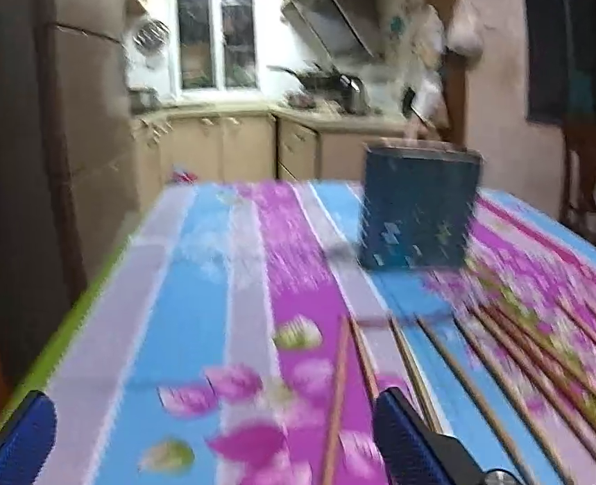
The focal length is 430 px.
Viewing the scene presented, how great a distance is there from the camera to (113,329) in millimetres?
361

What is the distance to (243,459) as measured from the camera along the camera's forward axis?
0.24m

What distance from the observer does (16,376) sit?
0.96 metres

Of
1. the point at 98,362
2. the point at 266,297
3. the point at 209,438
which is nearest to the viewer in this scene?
the point at 209,438

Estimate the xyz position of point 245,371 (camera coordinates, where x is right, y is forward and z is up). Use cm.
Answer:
(-3.9, 32.2, -10.0)

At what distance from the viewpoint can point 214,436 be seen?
25.5 centimetres

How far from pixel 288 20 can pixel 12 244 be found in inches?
128.52

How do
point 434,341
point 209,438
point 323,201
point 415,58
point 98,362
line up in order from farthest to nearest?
point 415,58, point 323,201, point 434,341, point 98,362, point 209,438

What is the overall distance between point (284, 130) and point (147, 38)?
5.316 feet

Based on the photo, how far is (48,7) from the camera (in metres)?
0.70

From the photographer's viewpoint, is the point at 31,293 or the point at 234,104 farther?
the point at 234,104

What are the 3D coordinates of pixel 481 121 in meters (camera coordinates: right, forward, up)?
(0.807, 1.680, 0.516)

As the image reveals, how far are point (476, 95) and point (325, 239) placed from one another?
1.42 metres

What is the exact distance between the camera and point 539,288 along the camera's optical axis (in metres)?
0.48

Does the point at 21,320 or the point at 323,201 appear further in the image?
the point at 21,320

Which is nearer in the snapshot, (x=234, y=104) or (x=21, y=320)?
(x=21, y=320)

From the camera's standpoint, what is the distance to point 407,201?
1.544 feet

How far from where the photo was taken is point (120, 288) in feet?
1.43

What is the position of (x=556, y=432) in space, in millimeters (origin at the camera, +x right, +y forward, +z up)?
(205, 258, -134)

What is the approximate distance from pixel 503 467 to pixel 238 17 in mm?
3868

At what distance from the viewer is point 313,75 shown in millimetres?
2438

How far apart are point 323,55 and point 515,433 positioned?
3.39 meters

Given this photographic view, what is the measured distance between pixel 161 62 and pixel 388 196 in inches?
133.65
